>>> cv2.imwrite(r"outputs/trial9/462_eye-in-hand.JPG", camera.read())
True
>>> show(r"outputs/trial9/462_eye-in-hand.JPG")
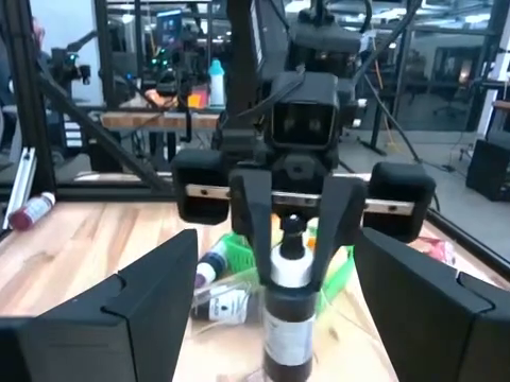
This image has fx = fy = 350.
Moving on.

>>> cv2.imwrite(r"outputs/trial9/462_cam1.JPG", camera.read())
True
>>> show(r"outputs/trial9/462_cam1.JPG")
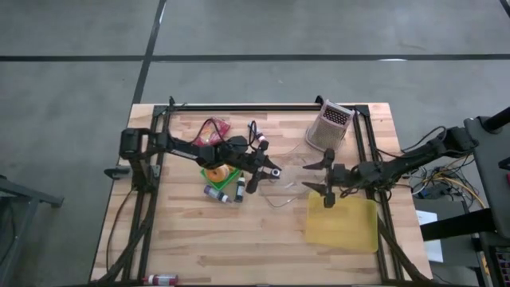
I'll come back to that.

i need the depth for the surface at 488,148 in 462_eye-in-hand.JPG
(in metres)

3.10

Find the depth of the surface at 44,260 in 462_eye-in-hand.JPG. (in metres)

0.48

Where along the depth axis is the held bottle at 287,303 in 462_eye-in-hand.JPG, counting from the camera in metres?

0.20

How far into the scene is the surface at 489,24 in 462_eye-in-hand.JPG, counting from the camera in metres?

4.46

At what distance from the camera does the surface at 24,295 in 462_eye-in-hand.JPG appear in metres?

0.41

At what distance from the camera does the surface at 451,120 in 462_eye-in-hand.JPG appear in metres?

4.94

